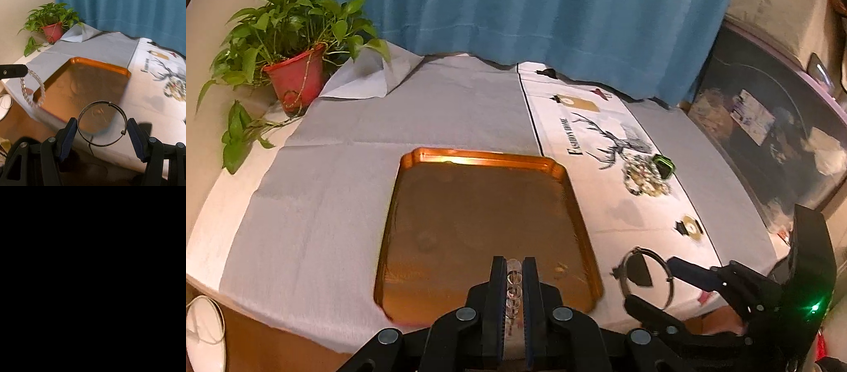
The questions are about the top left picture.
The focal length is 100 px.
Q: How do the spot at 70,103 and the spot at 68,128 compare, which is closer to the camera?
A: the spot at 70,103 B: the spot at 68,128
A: B
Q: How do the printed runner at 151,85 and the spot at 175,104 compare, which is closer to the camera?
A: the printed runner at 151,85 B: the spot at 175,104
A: B
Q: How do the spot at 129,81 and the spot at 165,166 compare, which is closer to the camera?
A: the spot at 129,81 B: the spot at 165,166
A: B
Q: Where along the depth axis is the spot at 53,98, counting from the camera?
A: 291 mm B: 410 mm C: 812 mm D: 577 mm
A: A
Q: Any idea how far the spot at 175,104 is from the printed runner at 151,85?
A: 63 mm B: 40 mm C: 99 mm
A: C
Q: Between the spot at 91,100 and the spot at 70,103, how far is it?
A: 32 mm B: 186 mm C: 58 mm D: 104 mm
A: C
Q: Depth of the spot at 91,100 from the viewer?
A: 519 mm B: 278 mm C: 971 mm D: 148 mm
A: B
